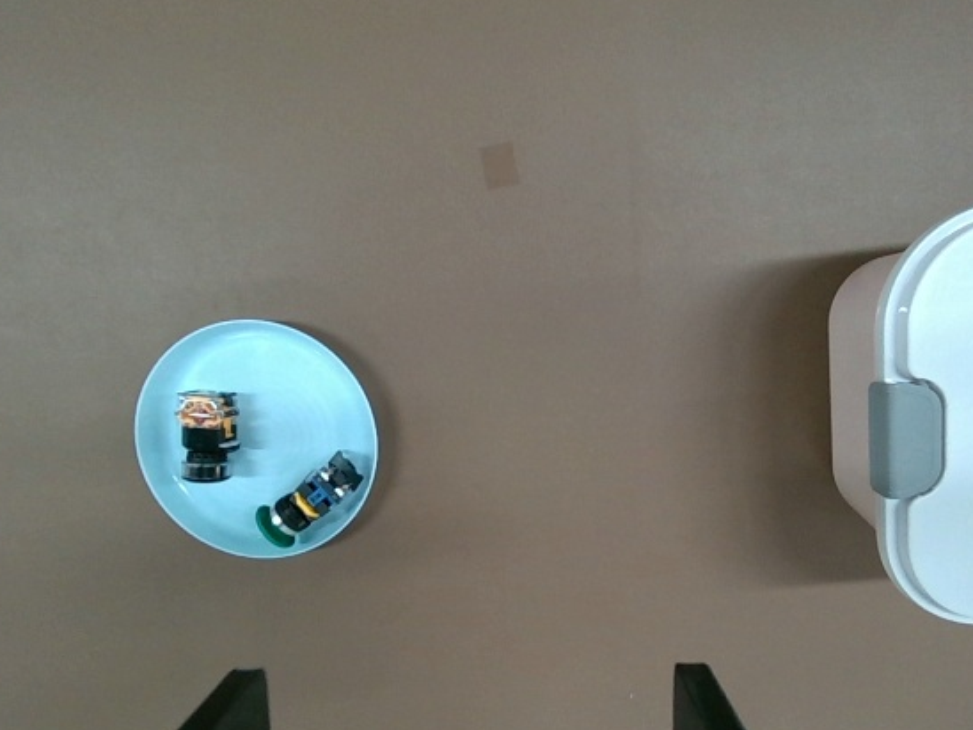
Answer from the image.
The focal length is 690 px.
<question>The light blue plate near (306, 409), left of the hand or right of it?</question>
<answer>Left</answer>
<question>I need the approach-axis distance from the fingertips to the light blue plate. Answer in cm.</question>
<answer>About 36.8cm</answer>
<question>Vertically, in the tool's frame, how far is it from the tool tip's line to the light blue plate? Answer in cm.</question>
<answer>Up by 3.9cm</answer>
